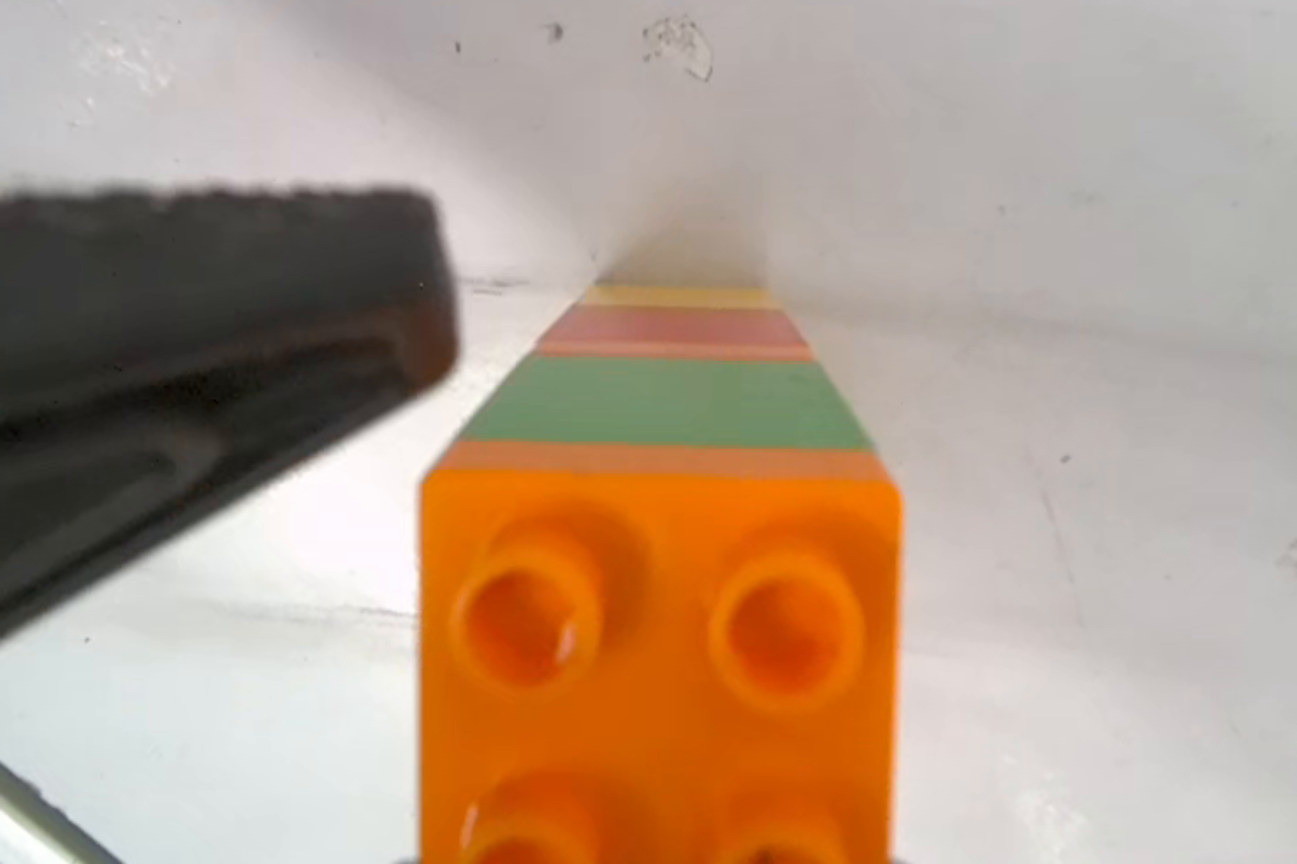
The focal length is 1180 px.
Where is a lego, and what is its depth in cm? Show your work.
Position in the image: (655, 669)
Opposite edges: (419, 834), (889, 839)
Span in pixels = sqrt((889 - 419)^2 + (839 - 834)^2) = 470 px
Physical span ≈ 3.1 cm
Distance from the camera = focal length * physical span / span in pixels = 1180 * 3.1 / 470 = 7.8 cm
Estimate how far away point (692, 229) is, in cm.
20.9
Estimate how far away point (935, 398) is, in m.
0.21
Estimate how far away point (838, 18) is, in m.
0.20
